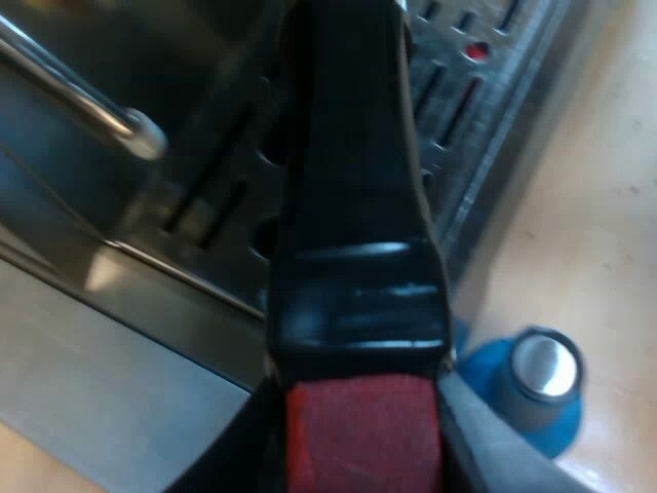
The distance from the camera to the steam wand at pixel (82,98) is 191 millimetres.
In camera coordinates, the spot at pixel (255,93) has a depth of 256 millimetres.
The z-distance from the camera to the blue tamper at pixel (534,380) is 189 millimetres.
